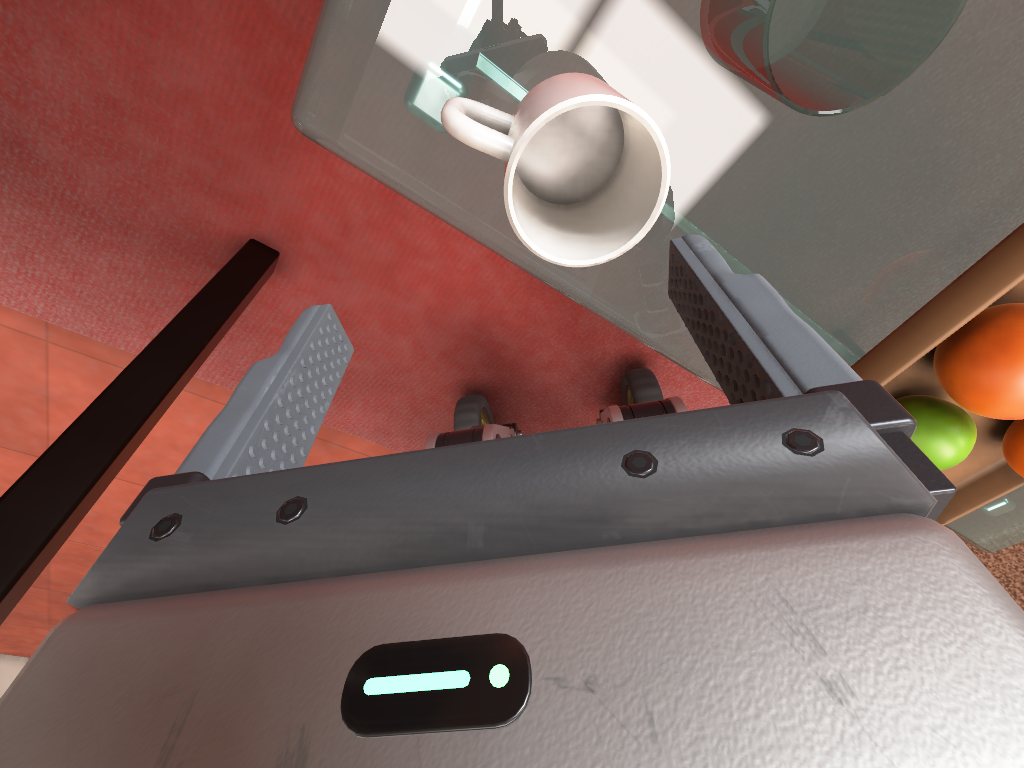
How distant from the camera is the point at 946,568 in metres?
0.043

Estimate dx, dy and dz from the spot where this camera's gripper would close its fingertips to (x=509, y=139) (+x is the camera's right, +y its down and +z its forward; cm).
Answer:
(0.3, -8.7, 6.1)

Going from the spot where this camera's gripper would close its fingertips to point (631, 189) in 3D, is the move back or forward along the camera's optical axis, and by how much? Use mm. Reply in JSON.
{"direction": "forward", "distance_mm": 104}

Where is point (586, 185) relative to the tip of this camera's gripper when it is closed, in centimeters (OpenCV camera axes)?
(5.2, -9.9, 13.8)

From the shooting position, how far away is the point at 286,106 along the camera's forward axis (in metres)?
0.629

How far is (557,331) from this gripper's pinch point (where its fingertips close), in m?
0.759

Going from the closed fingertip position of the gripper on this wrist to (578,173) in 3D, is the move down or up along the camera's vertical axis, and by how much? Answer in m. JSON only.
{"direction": "up", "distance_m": 0.105}

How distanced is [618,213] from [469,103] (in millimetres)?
100

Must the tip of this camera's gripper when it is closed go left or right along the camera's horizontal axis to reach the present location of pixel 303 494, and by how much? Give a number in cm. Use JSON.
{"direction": "left", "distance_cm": 2.7}

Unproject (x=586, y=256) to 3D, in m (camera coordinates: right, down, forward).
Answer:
(0.041, -0.069, 0.243)

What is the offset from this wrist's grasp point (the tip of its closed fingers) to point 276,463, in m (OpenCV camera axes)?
(-0.054, 0.048, -0.040)

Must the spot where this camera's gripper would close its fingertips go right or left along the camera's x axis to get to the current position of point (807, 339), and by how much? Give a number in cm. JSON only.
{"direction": "right", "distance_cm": 6.4}

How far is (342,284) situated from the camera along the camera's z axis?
0.817 metres

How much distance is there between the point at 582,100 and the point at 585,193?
10.3 centimetres

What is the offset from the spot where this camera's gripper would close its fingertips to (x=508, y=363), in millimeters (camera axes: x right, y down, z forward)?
(-3, -15, 801)

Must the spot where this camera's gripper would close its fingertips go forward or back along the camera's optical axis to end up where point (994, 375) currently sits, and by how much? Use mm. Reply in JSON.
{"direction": "forward", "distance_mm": 172}

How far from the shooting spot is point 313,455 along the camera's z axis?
116.6 centimetres

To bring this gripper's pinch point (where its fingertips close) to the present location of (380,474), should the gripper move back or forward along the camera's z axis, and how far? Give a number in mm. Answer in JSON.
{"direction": "back", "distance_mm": 82}

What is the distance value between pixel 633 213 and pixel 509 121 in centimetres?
8.6

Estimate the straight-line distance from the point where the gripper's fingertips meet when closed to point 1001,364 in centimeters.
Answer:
39.2
